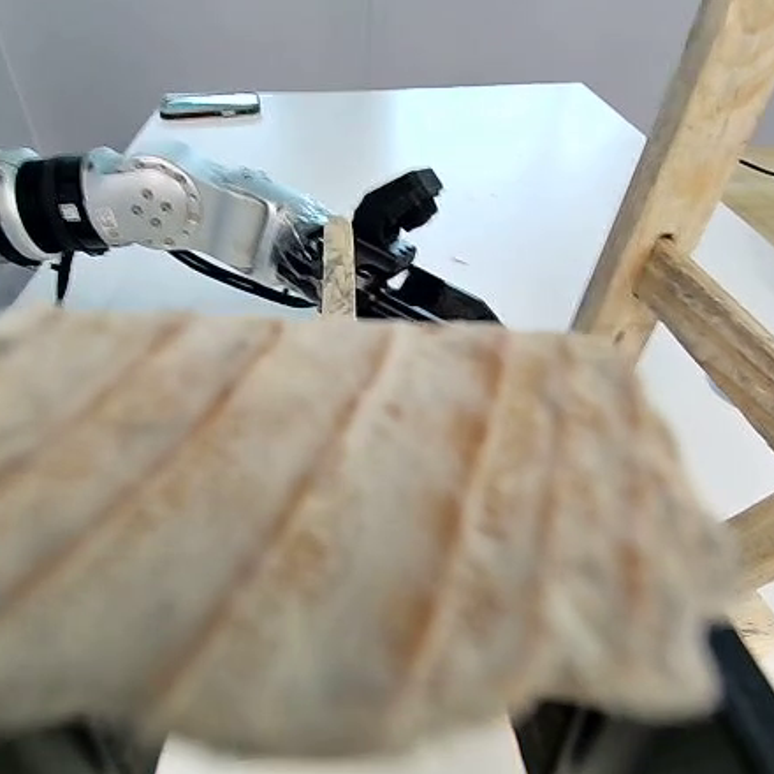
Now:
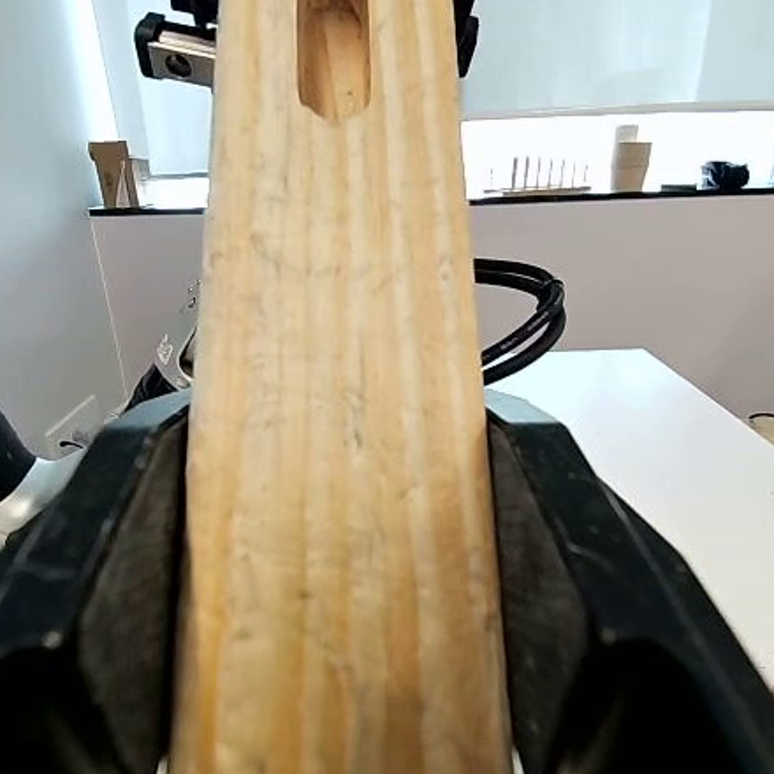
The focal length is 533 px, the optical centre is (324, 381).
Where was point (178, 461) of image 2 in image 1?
on the gripper
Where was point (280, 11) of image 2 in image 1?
out of view
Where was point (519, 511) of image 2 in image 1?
on the gripper
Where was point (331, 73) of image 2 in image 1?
out of view
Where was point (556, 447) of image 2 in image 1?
on the gripper
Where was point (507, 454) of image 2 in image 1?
on the gripper
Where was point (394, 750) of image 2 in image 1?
out of view
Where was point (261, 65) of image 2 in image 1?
out of view
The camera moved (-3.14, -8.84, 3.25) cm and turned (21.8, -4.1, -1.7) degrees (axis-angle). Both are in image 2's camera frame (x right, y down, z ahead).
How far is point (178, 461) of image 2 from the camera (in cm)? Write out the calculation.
In image 1: it moves with the camera, so can't triangulate
Depth ≈ 7.3 cm
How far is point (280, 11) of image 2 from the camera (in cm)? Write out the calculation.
In image 1: out of view, so can't triangulate
Depth ≈ 8.9 cm
